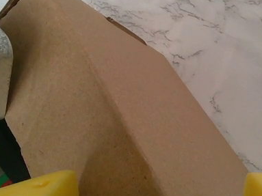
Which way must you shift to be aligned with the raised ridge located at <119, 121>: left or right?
Should be left.
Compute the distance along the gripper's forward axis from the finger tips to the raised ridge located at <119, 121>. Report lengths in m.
I'd say 0.010 meters.
